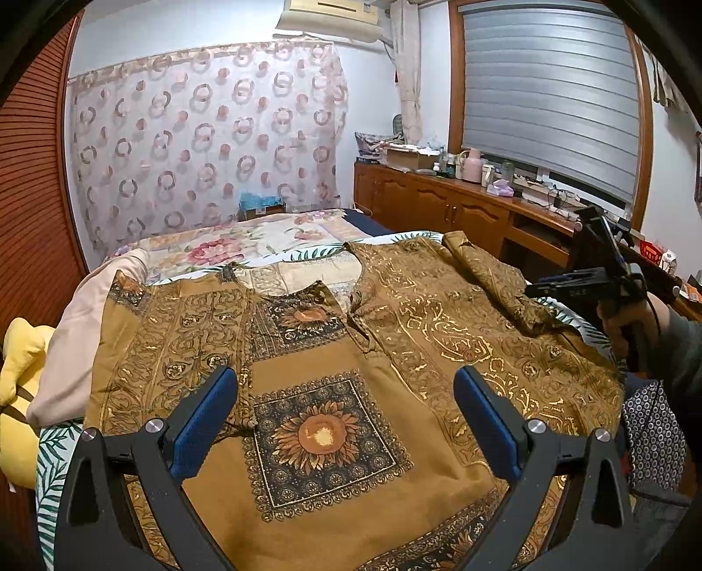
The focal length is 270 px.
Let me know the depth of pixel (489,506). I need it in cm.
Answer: Roughly 11.5 cm from the viewpoint.
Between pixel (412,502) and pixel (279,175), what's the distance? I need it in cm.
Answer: Just about 225.6 cm.
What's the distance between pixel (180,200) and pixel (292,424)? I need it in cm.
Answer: Approximately 210.8 cm.
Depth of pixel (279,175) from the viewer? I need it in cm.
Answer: The depth is 200.6 cm.
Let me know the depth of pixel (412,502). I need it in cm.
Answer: It's 12.8 cm away.
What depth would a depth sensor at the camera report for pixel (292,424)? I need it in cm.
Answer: 18.0 cm, roughly.
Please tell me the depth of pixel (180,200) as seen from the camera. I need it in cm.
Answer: 169.9 cm.
